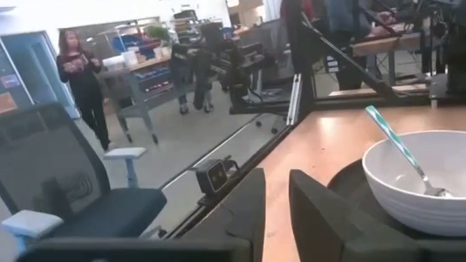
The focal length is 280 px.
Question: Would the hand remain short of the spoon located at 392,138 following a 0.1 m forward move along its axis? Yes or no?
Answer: yes

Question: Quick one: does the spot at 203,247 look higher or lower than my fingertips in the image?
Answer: lower

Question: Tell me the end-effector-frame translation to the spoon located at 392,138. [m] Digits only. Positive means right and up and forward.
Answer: (0.166, -0.062, 0.234)

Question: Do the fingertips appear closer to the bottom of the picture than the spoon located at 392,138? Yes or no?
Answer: yes

